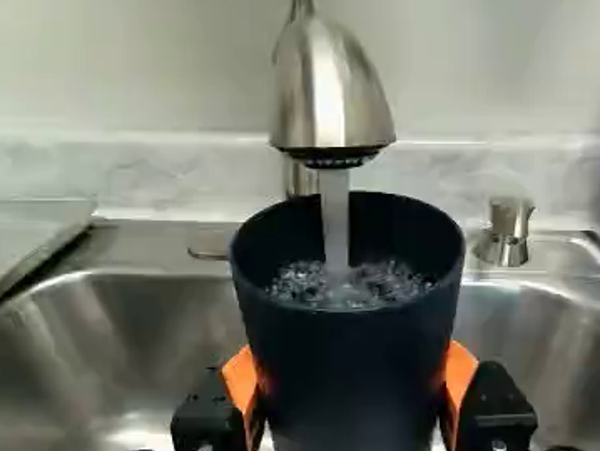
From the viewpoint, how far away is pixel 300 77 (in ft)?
0.544

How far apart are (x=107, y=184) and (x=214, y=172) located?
13.4 cm

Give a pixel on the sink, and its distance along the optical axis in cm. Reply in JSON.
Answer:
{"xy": [101, 410], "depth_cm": 44.8}

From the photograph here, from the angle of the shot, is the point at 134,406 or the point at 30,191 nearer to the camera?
the point at 134,406

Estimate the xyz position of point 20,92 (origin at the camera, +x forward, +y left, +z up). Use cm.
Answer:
(51.6, 31.5, 14.8)

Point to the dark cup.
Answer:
(343, 428)

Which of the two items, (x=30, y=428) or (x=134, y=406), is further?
(x=134, y=406)

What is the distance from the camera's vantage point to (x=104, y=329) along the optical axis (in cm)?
43.6

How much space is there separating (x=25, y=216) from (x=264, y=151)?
29.9cm

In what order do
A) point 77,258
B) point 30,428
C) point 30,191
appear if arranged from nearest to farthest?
1. point 30,428
2. point 77,258
3. point 30,191

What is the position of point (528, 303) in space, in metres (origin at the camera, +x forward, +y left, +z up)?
(0.344, -0.212, -0.071)

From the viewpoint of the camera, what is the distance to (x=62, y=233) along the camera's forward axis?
17.51 inches

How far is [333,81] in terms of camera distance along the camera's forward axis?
6.33 inches

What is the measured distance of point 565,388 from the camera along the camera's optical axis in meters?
0.323

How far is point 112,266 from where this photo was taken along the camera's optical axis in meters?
0.426

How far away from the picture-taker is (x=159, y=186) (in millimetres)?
511

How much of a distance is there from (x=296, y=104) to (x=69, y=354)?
38.9cm

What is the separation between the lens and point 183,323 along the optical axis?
425 millimetres

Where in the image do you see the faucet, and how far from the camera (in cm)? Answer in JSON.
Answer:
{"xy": [328, 92], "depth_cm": 15.9}

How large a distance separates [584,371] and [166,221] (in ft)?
1.546
